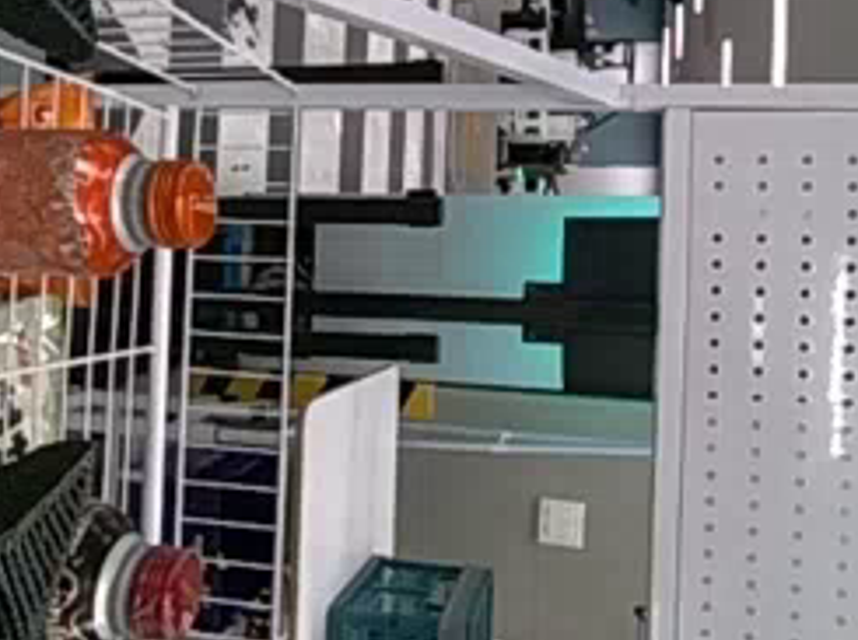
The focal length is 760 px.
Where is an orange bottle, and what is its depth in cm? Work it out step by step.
Position in the image: (22, 201)
Endpoints: (56, 131), (56, 274)
Size in pixels = 274 - 131 = 143 px
Physical size ~ 6.1 cm
Distance = focal length * physical size / size in pixels = 760 * 6.1 / 143 = 32.4 cm
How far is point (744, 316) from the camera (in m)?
0.460
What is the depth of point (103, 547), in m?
0.325
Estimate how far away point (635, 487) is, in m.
1.998
